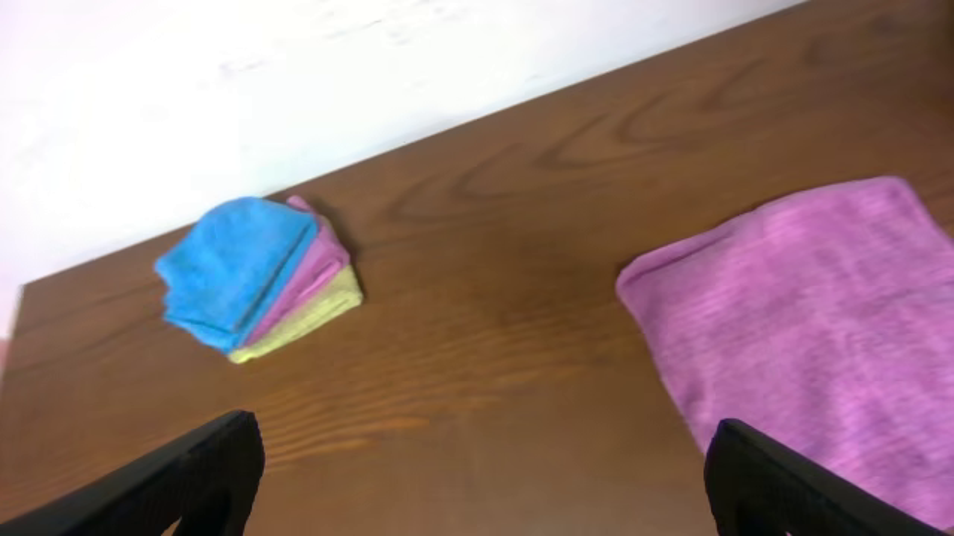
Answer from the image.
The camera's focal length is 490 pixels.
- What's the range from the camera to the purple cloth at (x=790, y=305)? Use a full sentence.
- The depth of the purple cloth at (x=790, y=305) is 43.6 centimetres.
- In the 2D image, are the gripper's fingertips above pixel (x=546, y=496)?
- Yes.
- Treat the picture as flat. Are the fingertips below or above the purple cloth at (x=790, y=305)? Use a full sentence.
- In the picture, the fingertips are below the purple cloth at (x=790, y=305).
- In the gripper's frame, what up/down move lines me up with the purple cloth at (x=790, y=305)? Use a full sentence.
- In the gripper's own frame, the vertical correction needed to align with the purple cloth at (x=790, y=305) is 15.0 centimetres down.
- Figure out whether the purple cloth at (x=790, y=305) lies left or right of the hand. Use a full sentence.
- Relative to the end effector, the purple cloth at (x=790, y=305) falls on the right.
